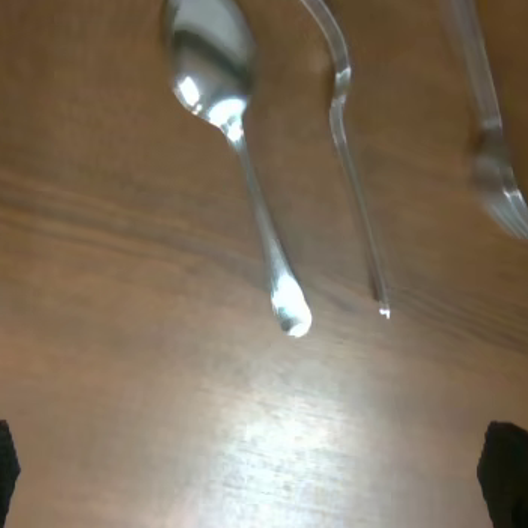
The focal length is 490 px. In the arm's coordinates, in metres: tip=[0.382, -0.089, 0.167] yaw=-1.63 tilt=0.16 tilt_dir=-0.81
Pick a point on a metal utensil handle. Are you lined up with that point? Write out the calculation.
Metal utensil handle: at (485, 112)
Where the gripper would land: (207, 230)
Gap right in the image: about 0.150 m
Gap up in the image: about 0.063 m
Image right, in the arm's axes = (cos(yaw), sin(yaw)) = (cos(-1.63), sin(-1.63)) = (-0.059, -0.998)
Image up, in the arm's axes = (-sin(yaw), cos(yaw)) = (0.998, -0.059)
Move = gap right * image right + gap up * image up = 0.150 * (-0.059, -0.998) + 0.063 * (0.998, -0.059) = (0.054, -0.153) m
Target = tip + move = (0.382, -0.089) + (0.054, -0.153) = (0.436, -0.242) m
Distance to move = sqrt(0.054^2 + (-0.153)^2) = 0.162 m
Lined up (within 0.02 m)? 0.162 >= 0.02, so no
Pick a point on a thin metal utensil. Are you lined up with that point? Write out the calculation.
Thin metal utensil: at (339, 53)
Where the gripper would land: (207, 230)
Gap right in the image: about 0.068 m
Gap up in the image: about 0.091 m
Image right, in the arm's axes = (cos(yaw), sin(yaw)) = (cos(-1.63), sin(-1.63)) = (-0.059, -0.998)
Image up, in the arm's axes = (-sin(yaw), cos(yaw)) = (0.998, -0.059)
Move = gap right * image right + gap up * image up = 0.068 * (-0.059, -0.998) + 0.091 * (0.998, -0.059) = (0.087, -0.073) m
Target = tip + move = (0.382, -0.089) + (0.087, -0.073) = (0.469, -0.162) m
Distance to move = sqrt(0.087^2 + (-0.073)^2) = 0.114 m
Lined up (within 0.02 m)? 0.114 >= 0.02, so no
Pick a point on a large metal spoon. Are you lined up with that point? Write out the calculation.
Large metal spoon: at (211, 45)
Where the gripper would land: (207, 230)
Gap right in the image: about 0.004 m
Gap up in the image: about 0.093 m
Image right, in the arm's axes = (cos(yaw), sin(yaw)) = (cos(-1.63), sin(-1.63)) = (-0.059, -0.998)
Image up, in the arm's axes = (-sin(yaw), cos(yaw)) = (0.998, -0.059)
Move = gap right * image right + gap up * image up = 0.004 * (-0.059, -0.998) + 0.093 * (0.998, -0.059) = (0.093, -0.009) m
Target = tip + move = (0.382, -0.089) + (0.093, -0.009) = (0.475, -0.098) m
Distance to move = sqrt(0.093^2 + (-0.009)^2) = 0.093 m
Lined up (within 0.02 m)? 0.093 >= 0.02, so no
